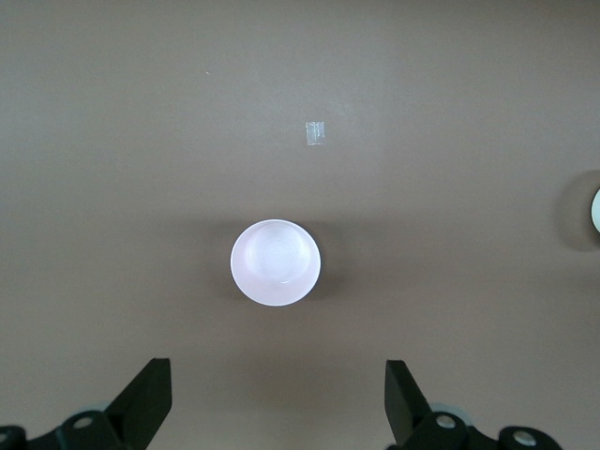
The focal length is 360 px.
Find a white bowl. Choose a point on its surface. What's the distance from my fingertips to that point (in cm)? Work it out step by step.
Where the fingertips would meet: at (280, 366), depth ≈ 16.4 cm
White bowl: at (276, 258), depth ≈ 52.6 cm
Forward = object depth - fingertip depth = 52.6 - 16.4 = 36.2 cm
Right of the fingertips ≈ -2.8 cm
Down from the fingertips ≈ -2.0 cm
Total distance = sqrt(forward^2 + right^2 + down^2) = sqrt(36.2^2 + (-2.8)^2 + (-2.0)^2) = 36.4 cm
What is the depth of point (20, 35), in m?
0.468
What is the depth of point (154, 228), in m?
0.523
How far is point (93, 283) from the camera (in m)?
0.539
